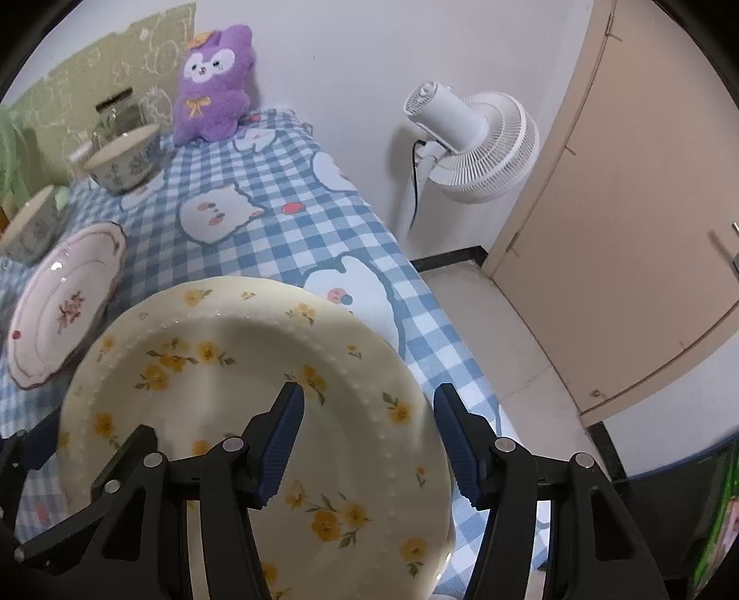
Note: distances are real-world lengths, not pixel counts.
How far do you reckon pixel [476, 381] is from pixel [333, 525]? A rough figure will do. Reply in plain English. The straight-line distance between pixel [476, 381] and pixel [333, 525] is 12 cm.
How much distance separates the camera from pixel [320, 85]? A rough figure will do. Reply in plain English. In camera coordinates, pixel [320, 85] has a depth of 43 cm.
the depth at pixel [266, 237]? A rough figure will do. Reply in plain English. In camera coordinates, pixel [266, 237] has a depth of 22 cm.
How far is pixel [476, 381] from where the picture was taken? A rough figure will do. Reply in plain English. The range from the camera to pixel [476, 381] is 17 cm.
